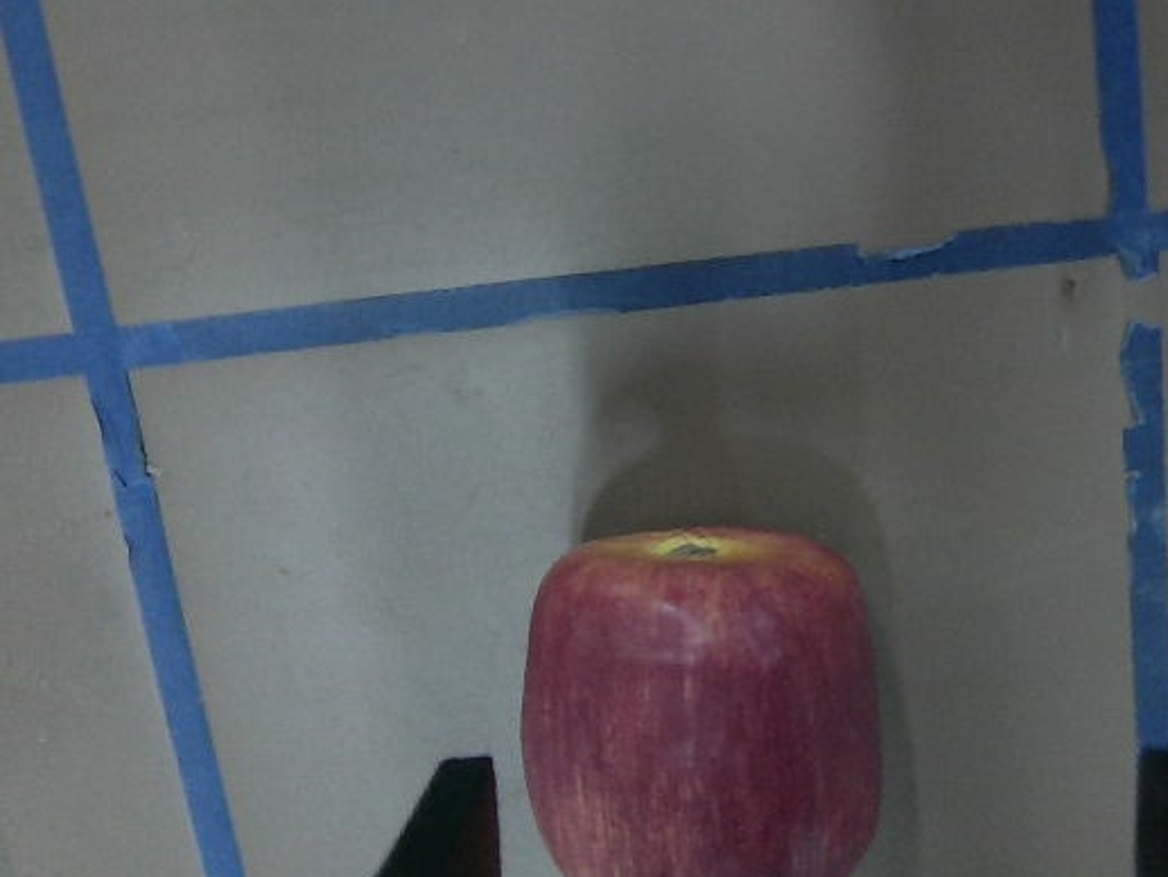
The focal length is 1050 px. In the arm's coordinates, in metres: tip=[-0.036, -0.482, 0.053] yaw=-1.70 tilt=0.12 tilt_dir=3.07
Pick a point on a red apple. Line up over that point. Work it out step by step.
Red apple: pixel (701, 699)
Going straight down, the gripper lands at: (799, 693)
Error right in the picture ≈ -0.017 m
Error up in the picture ≈ 0.001 m
Picture right, in the arm's axes = (cos(yaw), sin(yaw)) = (cos(-1.70), sin(-1.70)) = (-0.129, -0.992)
Picture up, in the arm's axes = (-sin(yaw), cos(yaw)) = (0.992, -0.129)
Move = error right × picture right + error up × picture up = -0.017 × (-0.129, -0.992) + 0.001 × (0.992, -0.129) = (0.003, 0.017) m
Target = tip + move = (-0.036, -0.482) + (0.003, 0.017) = (-0.033, -0.465) m
Length of the move = √(0.003² + 0.017²) = 0.017 m
Already lined up (within 0.02 m)? 0.017 < 0.02, so yes
